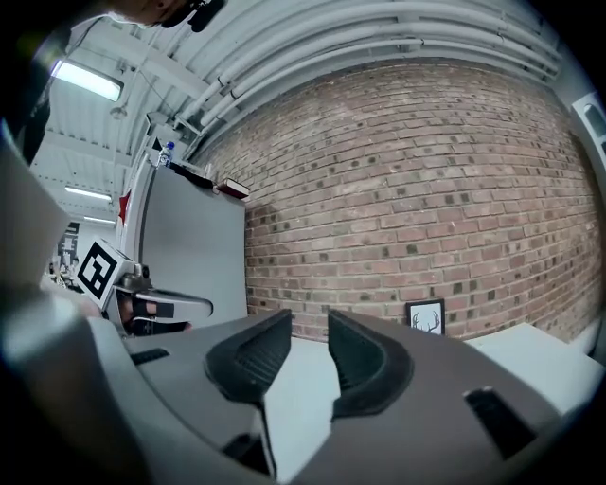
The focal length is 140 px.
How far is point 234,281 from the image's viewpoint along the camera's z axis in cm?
66.9

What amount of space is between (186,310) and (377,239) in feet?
1.976

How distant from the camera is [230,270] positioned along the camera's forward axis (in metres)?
0.658

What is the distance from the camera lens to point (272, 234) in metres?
0.768

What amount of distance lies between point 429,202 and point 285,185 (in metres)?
0.694

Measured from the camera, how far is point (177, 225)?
435 mm

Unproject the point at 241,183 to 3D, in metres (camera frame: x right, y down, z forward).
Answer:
(-0.458, -0.417, 0.927)

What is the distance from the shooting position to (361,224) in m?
0.577

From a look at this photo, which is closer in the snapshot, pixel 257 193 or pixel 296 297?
pixel 296 297

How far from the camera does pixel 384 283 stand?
1.700ft

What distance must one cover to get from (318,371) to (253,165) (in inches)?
46.44

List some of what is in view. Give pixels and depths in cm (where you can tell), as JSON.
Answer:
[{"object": "lit ceiling strip", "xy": [87, 80]}, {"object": "red brick wall", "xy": [407, 171], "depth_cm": 50.5}]

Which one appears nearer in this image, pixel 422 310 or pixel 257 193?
pixel 422 310

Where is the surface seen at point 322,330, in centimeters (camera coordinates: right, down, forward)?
(7.2, 40.6, 60.5)

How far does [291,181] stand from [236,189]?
29.1 cm

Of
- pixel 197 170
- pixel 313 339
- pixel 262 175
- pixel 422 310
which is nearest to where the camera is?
pixel 422 310

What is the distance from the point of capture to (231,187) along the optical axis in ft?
2.053

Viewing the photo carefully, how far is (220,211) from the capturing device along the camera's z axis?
24.77 inches
